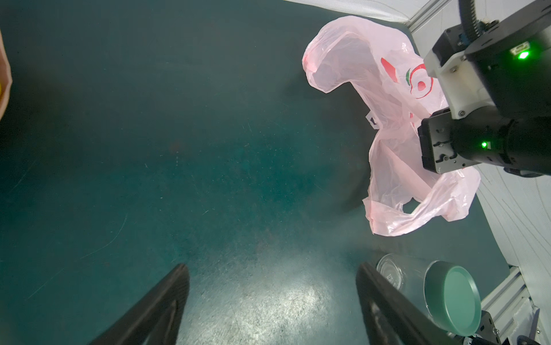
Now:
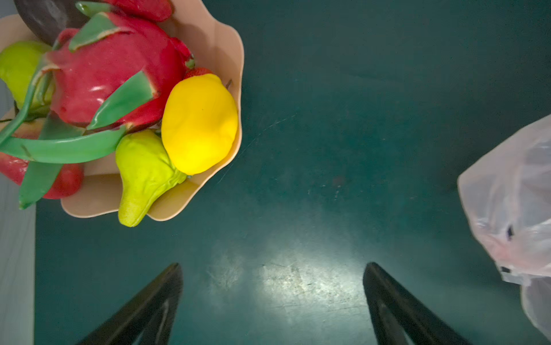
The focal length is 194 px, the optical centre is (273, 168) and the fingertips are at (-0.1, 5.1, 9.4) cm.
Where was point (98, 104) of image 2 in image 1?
out of view
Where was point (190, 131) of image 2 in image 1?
out of view
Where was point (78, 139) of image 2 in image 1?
out of view
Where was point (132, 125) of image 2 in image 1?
out of view
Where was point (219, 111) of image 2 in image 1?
out of view
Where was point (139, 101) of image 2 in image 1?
out of view
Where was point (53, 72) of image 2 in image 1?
out of view
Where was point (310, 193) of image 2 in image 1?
[149, 166]
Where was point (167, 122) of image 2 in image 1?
out of view
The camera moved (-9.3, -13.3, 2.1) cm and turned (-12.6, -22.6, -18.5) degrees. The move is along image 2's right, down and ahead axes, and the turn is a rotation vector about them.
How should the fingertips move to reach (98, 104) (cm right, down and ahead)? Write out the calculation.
Match in image 1: out of view, so can't triangulate
Depth by eye ≈ 16.1 cm
Right of the camera ≈ -14.6 cm
Down from the camera ≈ -5.0 cm
From the fingertips = (right, down, depth) - fingertips = (-14.6, -5.0, 16.1) - (-0.1, 5.1, 9.4) = (-14.5, -10.1, 6.7) cm
Between the fingers? no
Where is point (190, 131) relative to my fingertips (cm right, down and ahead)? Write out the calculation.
Match in image 1: out of view, so can't triangulate
Depth by eye ≈ 16.4 cm
Right of the camera ≈ -7.1 cm
Down from the camera ≈ -2.9 cm
From the fingertips = (right, down, depth) - fingertips = (-7.1, -2.9, 16.4) - (-0.1, 5.1, 9.4) = (-7.0, -8.0, 7.0) cm
Between the fingers? no
